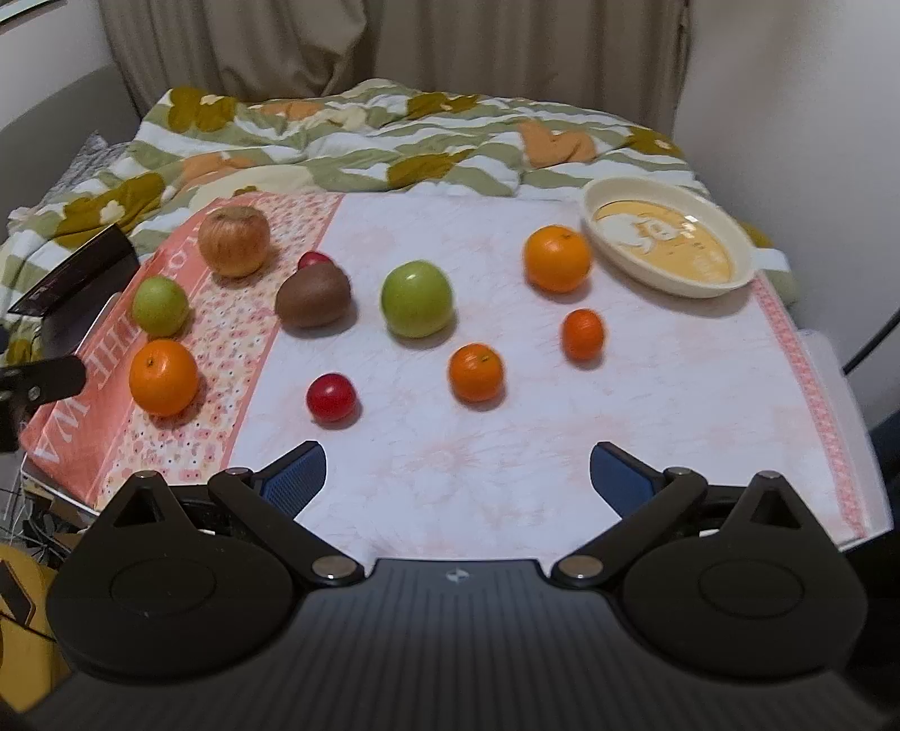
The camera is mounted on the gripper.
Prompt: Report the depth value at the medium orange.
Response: 32.1 cm

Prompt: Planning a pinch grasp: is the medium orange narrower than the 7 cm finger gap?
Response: yep

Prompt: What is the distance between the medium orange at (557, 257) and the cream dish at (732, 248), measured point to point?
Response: 23.8 cm

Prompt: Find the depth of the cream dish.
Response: 38.6 cm

